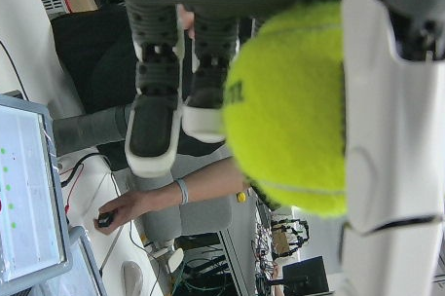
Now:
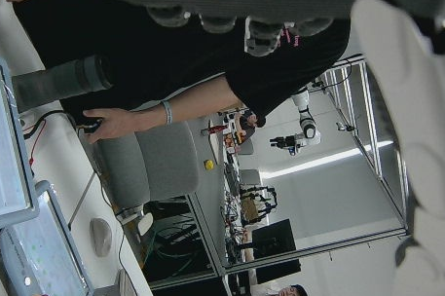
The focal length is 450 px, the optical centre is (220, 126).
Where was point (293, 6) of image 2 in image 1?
on the gripper
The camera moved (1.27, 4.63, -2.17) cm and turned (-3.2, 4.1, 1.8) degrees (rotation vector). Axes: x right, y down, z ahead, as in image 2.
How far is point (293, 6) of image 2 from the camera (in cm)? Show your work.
Same point in image 1: it moves with the camera, so can't triangulate
Estimated depth ~ 9.1 cm
